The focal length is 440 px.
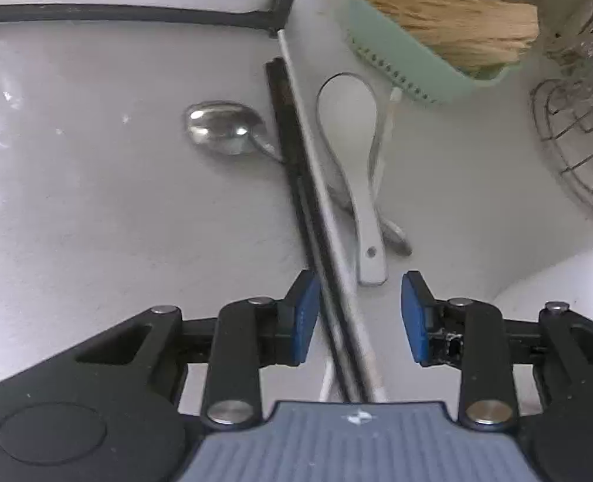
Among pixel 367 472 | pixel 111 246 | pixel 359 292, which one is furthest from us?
pixel 359 292

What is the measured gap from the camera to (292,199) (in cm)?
26.9

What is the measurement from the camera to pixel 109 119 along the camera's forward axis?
0.258m

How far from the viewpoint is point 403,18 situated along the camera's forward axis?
0.289m

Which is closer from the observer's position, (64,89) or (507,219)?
(64,89)

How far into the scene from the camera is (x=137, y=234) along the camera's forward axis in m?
0.241

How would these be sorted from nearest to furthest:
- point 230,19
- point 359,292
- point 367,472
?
1. point 367,472
2. point 359,292
3. point 230,19

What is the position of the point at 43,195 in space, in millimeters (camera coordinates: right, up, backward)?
(-152, 21, -231)

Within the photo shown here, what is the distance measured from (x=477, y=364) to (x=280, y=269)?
18.8 centimetres

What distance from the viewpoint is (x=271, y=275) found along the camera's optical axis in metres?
0.252

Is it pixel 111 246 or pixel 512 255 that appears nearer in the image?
pixel 111 246

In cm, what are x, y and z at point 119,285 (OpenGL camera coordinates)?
(-9.8, -2.6, -22.9)

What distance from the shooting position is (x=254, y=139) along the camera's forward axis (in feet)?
0.887

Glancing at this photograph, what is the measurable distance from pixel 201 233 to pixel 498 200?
22.2cm

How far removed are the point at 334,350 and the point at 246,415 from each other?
0.612 ft

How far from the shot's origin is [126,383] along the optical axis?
6.9cm

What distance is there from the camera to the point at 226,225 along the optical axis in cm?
25.6

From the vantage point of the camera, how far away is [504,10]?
0.884 feet

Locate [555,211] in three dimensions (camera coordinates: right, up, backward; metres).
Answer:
(0.219, 0.020, -0.330)

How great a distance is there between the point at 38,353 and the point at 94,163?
4.58 inches

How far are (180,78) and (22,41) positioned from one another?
133 millimetres

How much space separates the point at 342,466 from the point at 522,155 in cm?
36.2

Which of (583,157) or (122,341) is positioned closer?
(122,341)
